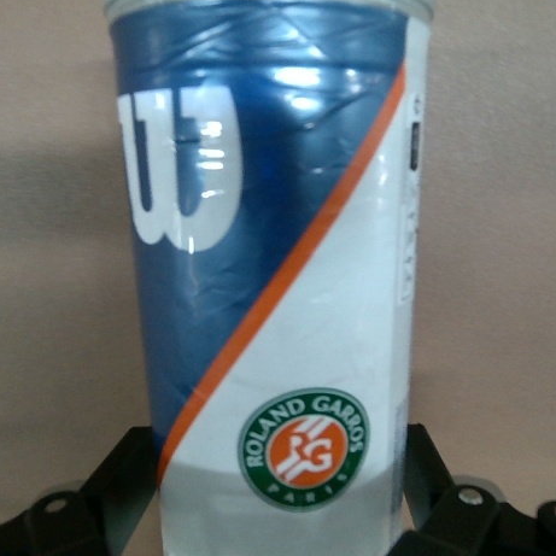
distance, fingertips to the can at 273,92 - 12.0 centimetres
